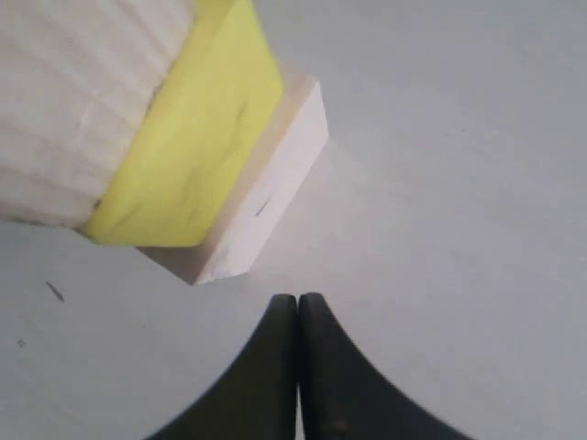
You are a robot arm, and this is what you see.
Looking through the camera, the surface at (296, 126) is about 6.3 inches away.
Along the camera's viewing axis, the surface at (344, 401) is 2.8 inches out.
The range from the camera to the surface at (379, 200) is 8.9 inches.
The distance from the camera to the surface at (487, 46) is 8.9 inches.
